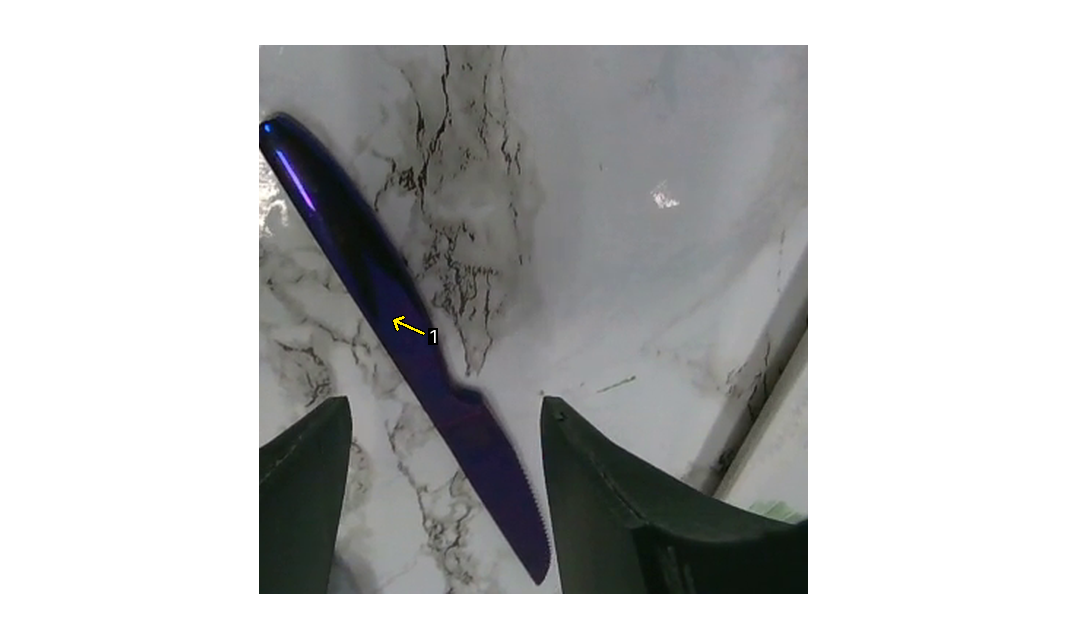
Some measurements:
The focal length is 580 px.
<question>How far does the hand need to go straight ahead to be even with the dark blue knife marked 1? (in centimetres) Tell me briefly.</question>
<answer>About 2.7 cm along the axis.</answer>
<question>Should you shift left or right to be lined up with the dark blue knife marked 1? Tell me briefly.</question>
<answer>Left.</answer>
